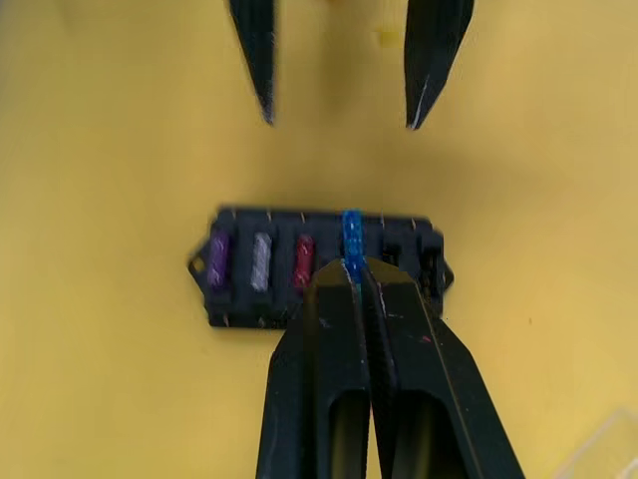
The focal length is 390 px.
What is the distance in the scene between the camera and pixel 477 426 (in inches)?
2.19

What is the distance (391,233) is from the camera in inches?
5.96

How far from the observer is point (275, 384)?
6.1cm

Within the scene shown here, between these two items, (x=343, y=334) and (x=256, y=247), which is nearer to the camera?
(x=343, y=334)

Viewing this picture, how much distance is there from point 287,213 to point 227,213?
25 millimetres

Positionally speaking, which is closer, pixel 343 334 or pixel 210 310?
pixel 343 334

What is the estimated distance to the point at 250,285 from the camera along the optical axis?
14.1 centimetres

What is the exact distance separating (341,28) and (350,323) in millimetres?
170

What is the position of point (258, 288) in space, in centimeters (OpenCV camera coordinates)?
(-2.1, 1.8, 13.9)

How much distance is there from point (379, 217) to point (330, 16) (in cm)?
10.5

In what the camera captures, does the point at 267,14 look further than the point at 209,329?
No

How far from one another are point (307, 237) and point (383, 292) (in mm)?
75

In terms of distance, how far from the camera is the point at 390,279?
3.08 inches

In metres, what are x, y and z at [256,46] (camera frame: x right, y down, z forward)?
(-0.019, -0.059, 0.117)

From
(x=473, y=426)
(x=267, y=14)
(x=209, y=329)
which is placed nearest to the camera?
(x=473, y=426)

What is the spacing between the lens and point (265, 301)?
5.51 inches

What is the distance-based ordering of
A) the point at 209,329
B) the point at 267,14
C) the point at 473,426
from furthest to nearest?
the point at 209,329 > the point at 267,14 > the point at 473,426

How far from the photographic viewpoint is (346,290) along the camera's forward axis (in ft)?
0.242

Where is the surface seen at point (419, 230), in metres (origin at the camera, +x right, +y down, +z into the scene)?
(0.040, -0.003, 0.154)

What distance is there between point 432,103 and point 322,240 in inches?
2.44

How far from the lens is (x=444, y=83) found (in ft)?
0.415

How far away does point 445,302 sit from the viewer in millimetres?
175
